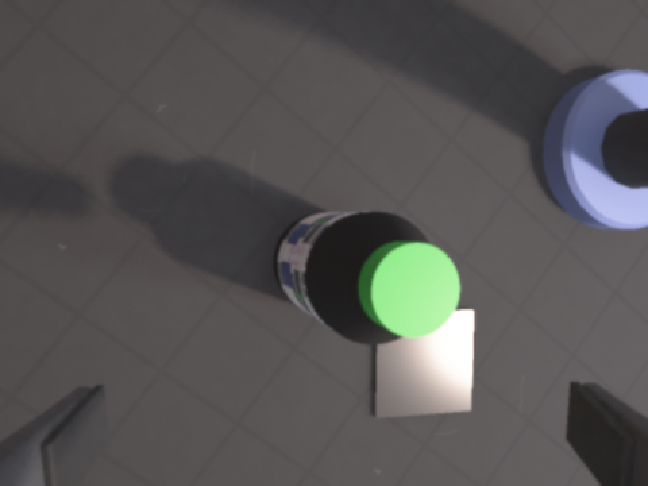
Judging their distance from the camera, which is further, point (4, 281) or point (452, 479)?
point (452, 479)

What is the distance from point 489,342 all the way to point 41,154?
0.251 metres

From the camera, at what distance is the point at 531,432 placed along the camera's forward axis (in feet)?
1.098

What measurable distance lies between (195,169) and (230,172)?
0.056 feet

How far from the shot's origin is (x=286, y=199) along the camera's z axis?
0.959ft

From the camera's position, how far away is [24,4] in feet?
0.848

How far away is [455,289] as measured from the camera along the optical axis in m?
0.184

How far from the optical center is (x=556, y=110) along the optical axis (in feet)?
1.071

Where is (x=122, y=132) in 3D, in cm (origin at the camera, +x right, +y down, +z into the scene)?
(-9.5, -5.2, 27.1)

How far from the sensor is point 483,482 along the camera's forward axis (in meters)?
0.328

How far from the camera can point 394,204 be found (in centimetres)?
30.7

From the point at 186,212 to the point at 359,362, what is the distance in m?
0.119

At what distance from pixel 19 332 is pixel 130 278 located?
0.054 m

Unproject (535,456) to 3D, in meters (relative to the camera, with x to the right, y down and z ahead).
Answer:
(0.124, 0.126, 0.336)

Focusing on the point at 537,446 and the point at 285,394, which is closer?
the point at 285,394

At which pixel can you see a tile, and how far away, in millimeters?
[425,371], 312 millimeters

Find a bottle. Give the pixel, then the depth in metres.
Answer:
(366, 276), 0.184 metres

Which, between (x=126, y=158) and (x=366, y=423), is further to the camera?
(x=366, y=423)

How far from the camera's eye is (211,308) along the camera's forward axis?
0.935ft
